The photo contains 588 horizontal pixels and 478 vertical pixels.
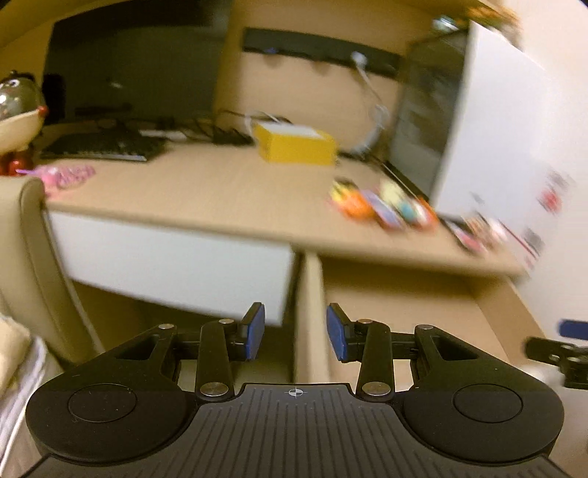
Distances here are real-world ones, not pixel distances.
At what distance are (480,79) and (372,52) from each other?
0.43m

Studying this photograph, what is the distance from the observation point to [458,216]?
49.2 centimetres

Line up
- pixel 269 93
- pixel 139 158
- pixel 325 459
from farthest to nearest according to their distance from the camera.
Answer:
1. pixel 269 93
2. pixel 139 158
3. pixel 325 459

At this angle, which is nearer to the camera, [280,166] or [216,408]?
[216,408]

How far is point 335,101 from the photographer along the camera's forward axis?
30.39 inches

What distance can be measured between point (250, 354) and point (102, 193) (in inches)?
18.05

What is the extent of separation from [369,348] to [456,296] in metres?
0.53

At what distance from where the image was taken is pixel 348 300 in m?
0.44

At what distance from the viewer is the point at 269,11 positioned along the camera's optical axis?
60.9 centimetres

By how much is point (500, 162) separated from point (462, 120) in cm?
12.0

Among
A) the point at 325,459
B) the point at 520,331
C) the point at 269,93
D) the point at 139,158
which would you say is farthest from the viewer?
the point at 269,93

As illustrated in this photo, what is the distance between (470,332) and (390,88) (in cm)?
73.8

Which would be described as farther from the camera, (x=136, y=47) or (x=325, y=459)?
(x=136, y=47)

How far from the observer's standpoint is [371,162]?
835mm

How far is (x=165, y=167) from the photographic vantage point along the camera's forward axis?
538mm

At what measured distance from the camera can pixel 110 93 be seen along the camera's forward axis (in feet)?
2.11

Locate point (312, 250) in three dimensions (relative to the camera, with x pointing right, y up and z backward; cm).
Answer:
(2.4, -1.2, -38.1)

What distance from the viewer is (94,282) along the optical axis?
42.2 cm

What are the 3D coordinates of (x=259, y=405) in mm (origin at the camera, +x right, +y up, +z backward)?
(-8, -38, -54)

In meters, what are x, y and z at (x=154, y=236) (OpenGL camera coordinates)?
(-0.212, 0.008, -0.372)

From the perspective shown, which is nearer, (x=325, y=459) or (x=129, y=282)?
(x=325, y=459)

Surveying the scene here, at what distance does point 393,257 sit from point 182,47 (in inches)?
31.79

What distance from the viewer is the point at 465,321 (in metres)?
0.42
